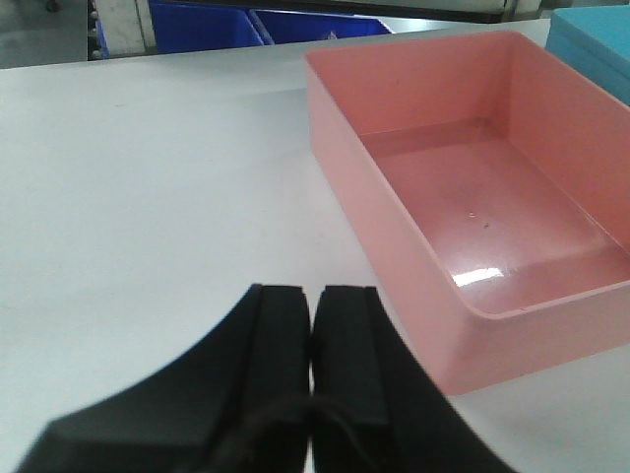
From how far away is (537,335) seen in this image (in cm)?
27.5

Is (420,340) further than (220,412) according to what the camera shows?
Yes

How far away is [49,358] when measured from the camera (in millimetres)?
318

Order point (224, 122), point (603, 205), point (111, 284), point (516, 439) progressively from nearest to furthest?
point (516, 439) < point (111, 284) < point (603, 205) < point (224, 122)

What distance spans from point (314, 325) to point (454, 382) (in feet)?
0.78

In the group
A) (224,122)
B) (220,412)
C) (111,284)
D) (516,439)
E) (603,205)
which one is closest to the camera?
(220,412)

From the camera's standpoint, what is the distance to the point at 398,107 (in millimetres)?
509

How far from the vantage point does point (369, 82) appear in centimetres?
47.7

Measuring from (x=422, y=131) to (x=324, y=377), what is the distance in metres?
0.48

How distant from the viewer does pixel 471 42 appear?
0.48m

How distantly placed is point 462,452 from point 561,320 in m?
0.24

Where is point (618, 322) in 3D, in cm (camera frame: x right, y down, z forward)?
(19.3, 6.7, 29.9)

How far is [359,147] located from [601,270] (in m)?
0.23

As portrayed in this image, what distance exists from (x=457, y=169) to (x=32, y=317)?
390 millimetres

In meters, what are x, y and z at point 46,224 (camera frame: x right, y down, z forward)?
(-0.214, 0.008, 0.403)

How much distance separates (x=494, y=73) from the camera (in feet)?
1.67

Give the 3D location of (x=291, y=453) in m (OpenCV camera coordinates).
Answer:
(-0.002, 0.038, 0.078)

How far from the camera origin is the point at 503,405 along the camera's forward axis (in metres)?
0.32

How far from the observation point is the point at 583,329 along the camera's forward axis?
288 mm

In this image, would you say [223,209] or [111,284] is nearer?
[111,284]

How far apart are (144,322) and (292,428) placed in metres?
0.29

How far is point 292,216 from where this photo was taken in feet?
1.41
